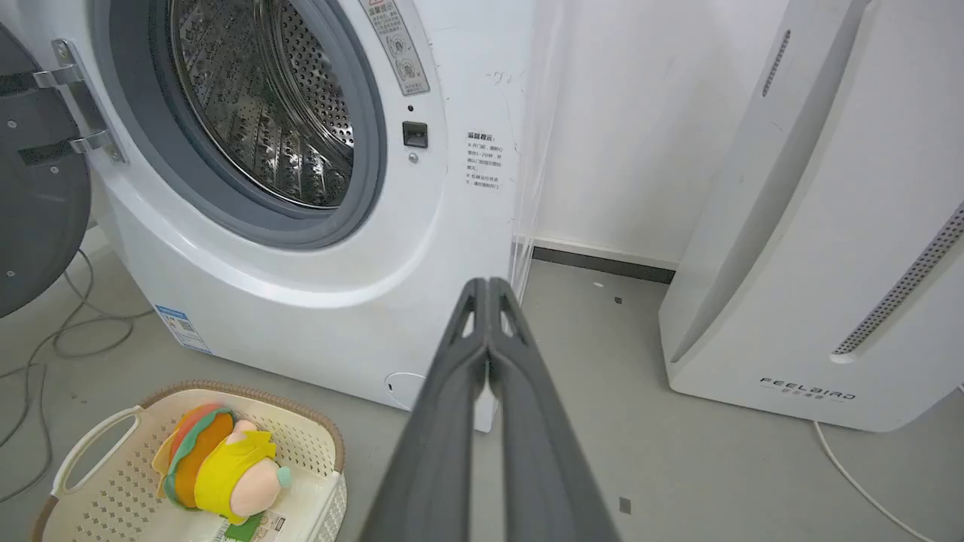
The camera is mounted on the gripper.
<question>Hey, how wide's the plush toy?
A. 15.6 cm B. 31.1 cm C. 62.2 cm</question>
<answer>A.</answer>
<question>How much distance separates the camera from the plush toy?
A. 63.5 cm B. 44.6 cm</question>
<answer>B.</answer>
<question>How far apart, point to point, are the basket at pixel x=102, y=510 and the plush toy at pixel x=222, y=479?
A. 25.1 cm B. 5.9 cm C. 15.5 cm D. 9.5 cm</question>
<answer>C.</answer>
